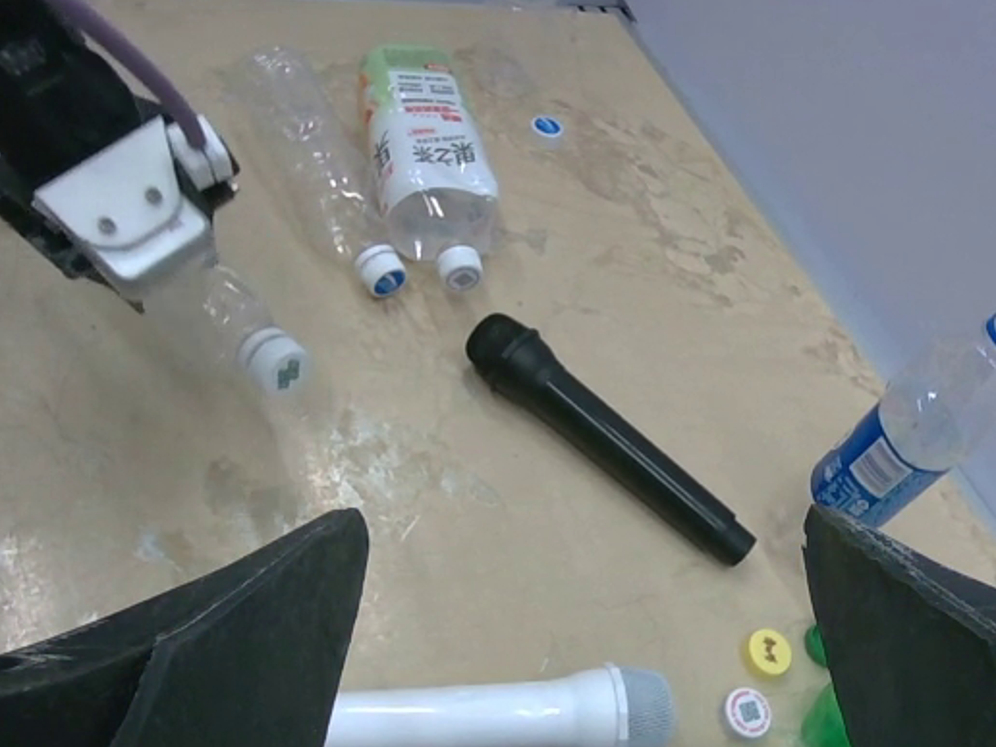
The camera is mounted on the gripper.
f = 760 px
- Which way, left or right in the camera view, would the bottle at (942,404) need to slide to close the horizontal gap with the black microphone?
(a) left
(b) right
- a
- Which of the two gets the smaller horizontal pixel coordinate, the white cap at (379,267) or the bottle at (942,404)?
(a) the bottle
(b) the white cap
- b
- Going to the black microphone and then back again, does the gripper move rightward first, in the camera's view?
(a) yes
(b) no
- b
